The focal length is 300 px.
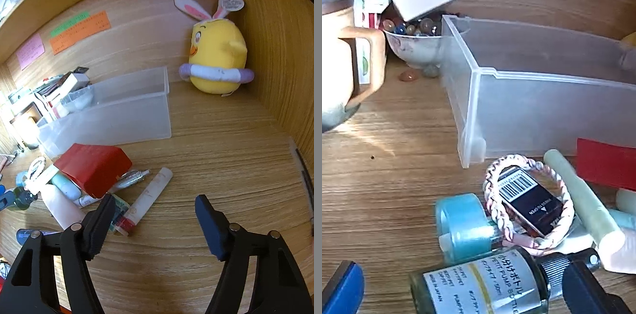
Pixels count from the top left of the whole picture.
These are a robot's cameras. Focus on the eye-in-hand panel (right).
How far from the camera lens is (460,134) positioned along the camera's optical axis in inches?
9.09

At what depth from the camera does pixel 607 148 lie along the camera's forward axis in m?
0.213

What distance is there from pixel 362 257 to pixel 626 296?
15.8 cm

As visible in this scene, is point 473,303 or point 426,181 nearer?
point 473,303

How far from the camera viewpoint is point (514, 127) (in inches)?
8.29

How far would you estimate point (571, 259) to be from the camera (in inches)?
5.12

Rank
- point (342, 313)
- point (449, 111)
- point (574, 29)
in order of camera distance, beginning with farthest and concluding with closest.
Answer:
1. point (574, 29)
2. point (449, 111)
3. point (342, 313)

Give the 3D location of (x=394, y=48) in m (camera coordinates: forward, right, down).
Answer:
(0.330, -0.099, -0.132)

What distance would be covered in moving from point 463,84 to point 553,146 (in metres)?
0.087

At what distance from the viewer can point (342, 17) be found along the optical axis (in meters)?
0.192

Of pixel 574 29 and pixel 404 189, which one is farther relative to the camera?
pixel 574 29

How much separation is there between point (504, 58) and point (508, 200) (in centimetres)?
22.4

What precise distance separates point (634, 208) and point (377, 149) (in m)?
0.199

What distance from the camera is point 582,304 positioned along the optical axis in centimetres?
8.4

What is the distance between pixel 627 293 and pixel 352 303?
0.495 ft

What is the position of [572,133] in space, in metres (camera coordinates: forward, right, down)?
(0.227, 0.074, -0.019)

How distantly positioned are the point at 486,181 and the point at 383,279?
7.7cm

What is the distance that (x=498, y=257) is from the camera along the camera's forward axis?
0.117m

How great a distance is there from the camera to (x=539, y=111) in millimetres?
204

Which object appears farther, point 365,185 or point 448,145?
point 448,145

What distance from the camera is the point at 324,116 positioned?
22.4 centimetres

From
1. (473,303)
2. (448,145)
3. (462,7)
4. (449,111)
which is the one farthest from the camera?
(462,7)

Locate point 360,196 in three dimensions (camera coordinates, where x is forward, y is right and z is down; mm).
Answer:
(186, -79, 25)
